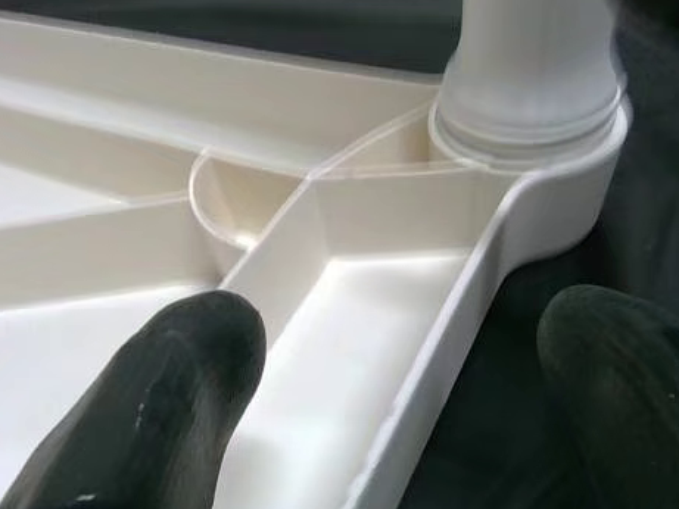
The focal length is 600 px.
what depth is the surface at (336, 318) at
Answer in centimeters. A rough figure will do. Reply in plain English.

Relative to the camera, the surface at (336, 318) sits at a depth of 17 centimeters.

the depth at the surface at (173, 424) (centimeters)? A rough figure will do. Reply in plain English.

The surface at (173, 424) is at a depth of 6 centimeters.

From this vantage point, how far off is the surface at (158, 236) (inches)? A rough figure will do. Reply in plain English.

Looking through the camera, the surface at (158, 236) is about 7 inches away.

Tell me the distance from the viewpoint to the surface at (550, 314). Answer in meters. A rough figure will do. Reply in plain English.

The distance between the lens and the surface at (550, 314) is 0.10 meters.

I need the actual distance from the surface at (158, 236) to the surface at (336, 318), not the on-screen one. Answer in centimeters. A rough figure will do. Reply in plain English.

distance from the surface at (158, 236) to the surface at (336, 318) is roughly 6 centimeters

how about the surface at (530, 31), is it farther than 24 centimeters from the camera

nope

